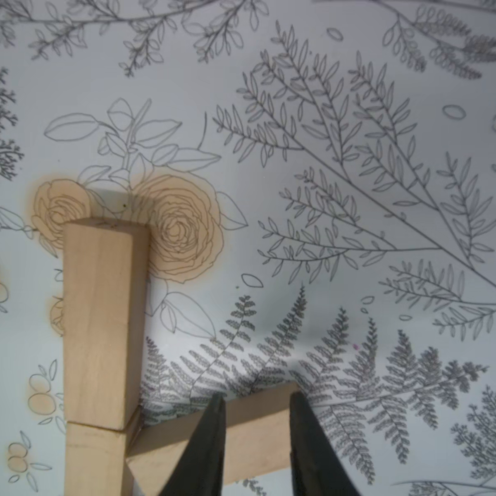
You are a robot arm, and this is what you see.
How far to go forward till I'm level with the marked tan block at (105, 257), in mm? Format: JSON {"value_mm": 21}
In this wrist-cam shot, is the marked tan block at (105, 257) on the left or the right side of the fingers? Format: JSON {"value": "left"}
